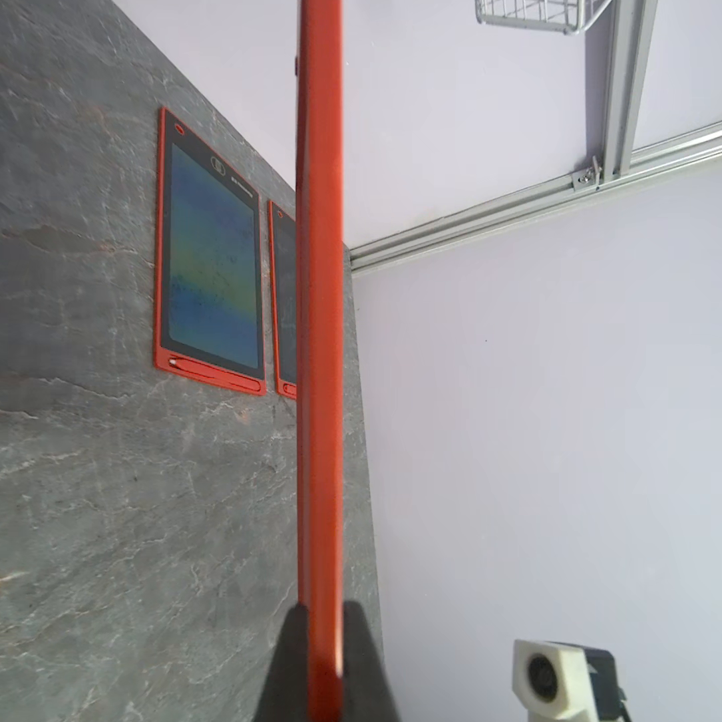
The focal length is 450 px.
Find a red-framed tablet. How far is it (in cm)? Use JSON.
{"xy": [206, 217], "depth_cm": 42.6}
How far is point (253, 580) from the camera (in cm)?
40.3
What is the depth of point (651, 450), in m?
0.59
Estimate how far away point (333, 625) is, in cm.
6.3
